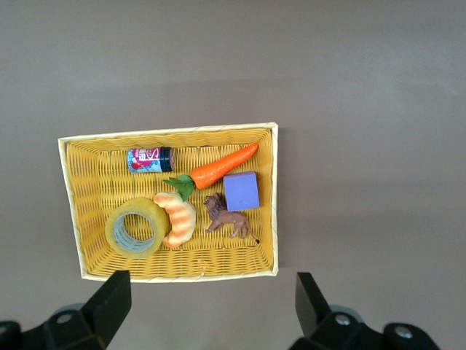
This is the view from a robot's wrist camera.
Which way should a virtual pan shift the view, left or right, so that the tape drifts toward the edge?
(1) left
(2) right
2
Suppose a drawer is sized exactly for the tape. Could the yellow basket at x=99, y=180 go in it?
(1) no
(2) yes
1
If a crop mistakenly cut the part of the yellow basket at x=99, y=180 out of the photo, which half was kept, left or right?
(1) right
(2) left
1
Would nudging the camera rightward bring the yellow basket at x=99, y=180 closer to the middle of the view?
(1) yes
(2) no
2
Comparing the yellow basket at x=99, y=180 with the tape, is it an error to call the yellow basket at x=99, y=180 the larger one?
(1) yes
(2) no
2
